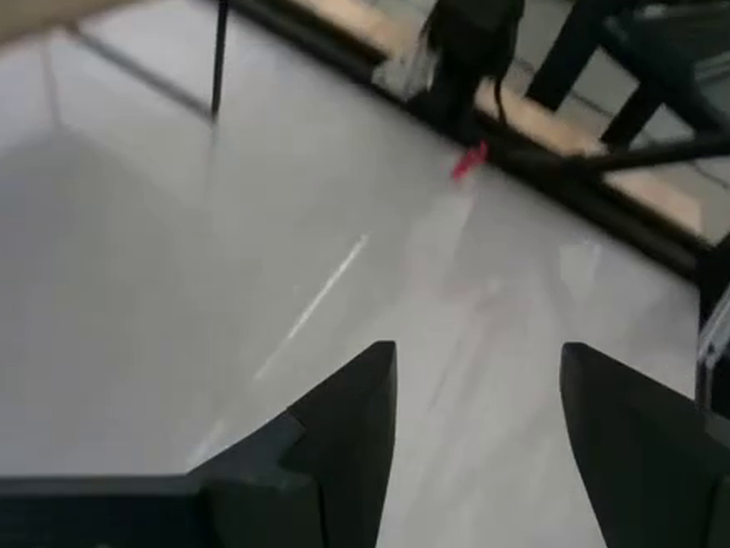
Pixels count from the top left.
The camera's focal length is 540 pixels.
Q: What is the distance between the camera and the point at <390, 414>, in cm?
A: Roughly 9.7 cm.
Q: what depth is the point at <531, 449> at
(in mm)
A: The depth is 403 mm.
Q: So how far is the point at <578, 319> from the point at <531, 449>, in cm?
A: The distance is about 15.4 cm.
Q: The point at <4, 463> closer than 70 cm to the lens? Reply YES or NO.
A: YES.
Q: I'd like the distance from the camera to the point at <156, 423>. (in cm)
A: It's about 35.3 cm away.
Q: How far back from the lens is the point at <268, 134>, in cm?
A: Estimated at 53.9 cm.
